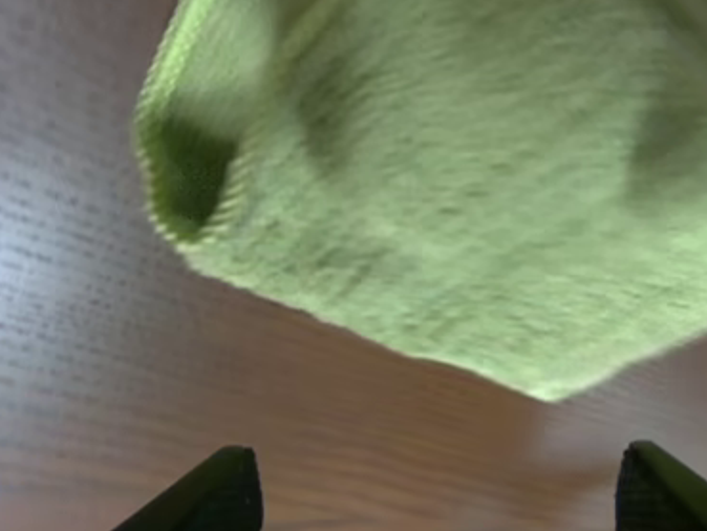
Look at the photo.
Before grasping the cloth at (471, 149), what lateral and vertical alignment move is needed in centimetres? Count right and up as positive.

(0.9, 3.8)

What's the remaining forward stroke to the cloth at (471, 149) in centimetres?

4.3

